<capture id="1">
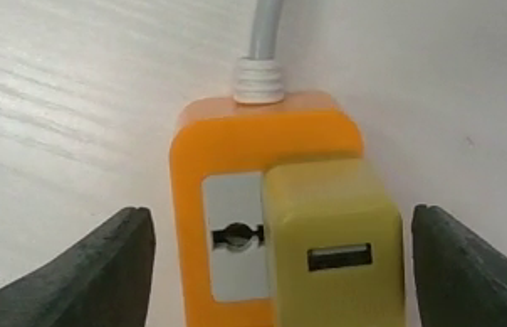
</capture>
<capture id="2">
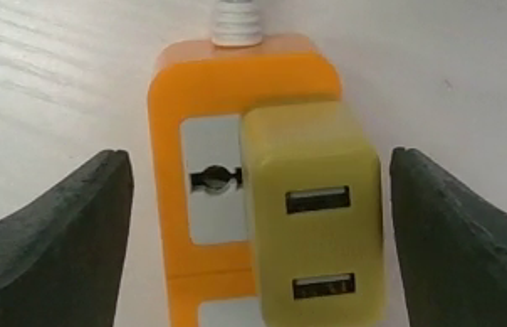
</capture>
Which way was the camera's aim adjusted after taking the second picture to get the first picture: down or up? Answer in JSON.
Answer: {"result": "up"}
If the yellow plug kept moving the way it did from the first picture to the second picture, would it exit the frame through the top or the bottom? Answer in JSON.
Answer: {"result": "the top"}
